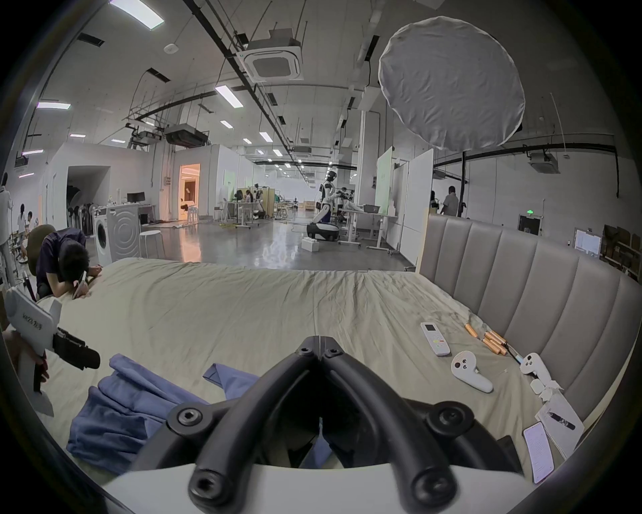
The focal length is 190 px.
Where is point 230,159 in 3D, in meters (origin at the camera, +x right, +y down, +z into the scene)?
(-3.570, -3.873, 6.311)

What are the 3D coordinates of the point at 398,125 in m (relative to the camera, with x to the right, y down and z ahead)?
(2.681, -4.564, 5.229)

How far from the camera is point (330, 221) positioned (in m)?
4.309

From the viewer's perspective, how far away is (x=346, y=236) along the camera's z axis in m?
4.532

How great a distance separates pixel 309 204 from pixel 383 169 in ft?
10.650

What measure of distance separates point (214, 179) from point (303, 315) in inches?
283.84

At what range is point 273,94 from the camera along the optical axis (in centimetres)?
477.9

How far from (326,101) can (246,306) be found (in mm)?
7137

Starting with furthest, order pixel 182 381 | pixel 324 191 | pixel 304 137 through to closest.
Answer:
pixel 304 137 > pixel 324 191 > pixel 182 381

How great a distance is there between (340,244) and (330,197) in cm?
101.9

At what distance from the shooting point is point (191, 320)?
1.496ft

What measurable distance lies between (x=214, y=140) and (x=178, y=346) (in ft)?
27.073

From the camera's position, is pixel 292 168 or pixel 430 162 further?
pixel 292 168

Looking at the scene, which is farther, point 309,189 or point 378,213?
point 309,189

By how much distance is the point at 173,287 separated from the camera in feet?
2.007

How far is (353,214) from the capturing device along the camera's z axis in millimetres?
4326

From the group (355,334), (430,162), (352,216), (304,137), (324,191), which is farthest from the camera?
(304,137)

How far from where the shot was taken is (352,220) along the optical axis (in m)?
4.180

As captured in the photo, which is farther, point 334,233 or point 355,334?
point 334,233

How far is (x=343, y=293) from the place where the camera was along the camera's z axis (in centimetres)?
73.2

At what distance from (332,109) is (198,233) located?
6.037 m

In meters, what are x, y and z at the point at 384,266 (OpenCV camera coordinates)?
(0.947, 0.133, 2.735)

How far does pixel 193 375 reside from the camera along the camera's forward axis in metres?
0.283
